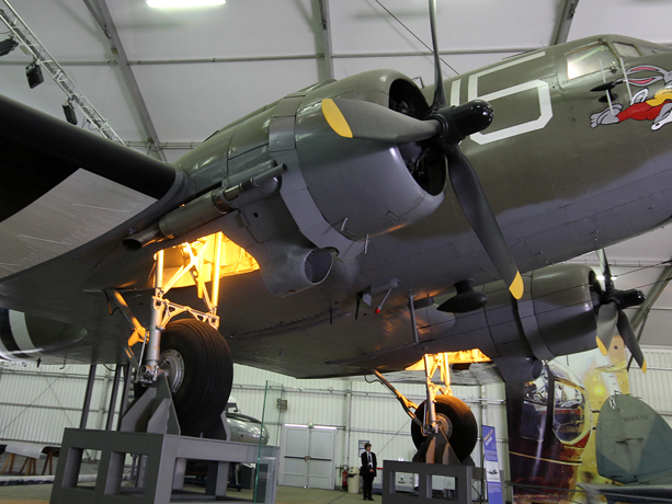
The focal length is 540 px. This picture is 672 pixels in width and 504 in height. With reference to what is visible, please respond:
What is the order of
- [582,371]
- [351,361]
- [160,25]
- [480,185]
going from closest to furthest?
1. [480,185]
2. [351,361]
3. [160,25]
4. [582,371]

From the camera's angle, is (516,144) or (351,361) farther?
(351,361)

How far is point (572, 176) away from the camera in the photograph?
5534 millimetres

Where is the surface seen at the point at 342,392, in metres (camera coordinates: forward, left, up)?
(27.47, -0.26, -7.02)

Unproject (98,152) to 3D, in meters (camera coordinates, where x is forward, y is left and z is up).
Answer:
(5.09, 2.30, 0.96)

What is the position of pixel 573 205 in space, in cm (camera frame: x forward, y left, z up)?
(569, -239, 48)

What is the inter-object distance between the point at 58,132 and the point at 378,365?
7.93 metres

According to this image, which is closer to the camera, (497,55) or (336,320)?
(336,320)

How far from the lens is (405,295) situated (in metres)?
7.14

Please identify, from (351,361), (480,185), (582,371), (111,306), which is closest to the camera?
(480,185)

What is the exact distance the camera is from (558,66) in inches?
233

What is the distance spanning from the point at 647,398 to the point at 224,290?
84.1ft

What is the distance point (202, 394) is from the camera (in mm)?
4883

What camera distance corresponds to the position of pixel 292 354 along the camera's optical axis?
34.7ft

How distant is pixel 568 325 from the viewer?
9.07 m

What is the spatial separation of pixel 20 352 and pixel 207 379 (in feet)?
34.0

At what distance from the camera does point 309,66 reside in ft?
57.1

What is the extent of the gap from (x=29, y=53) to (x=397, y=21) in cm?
1074

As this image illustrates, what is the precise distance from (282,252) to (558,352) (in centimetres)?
624

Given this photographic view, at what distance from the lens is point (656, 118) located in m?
5.27

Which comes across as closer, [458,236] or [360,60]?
[458,236]

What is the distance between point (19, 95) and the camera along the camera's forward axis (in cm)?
1907

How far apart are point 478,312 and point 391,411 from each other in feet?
62.9
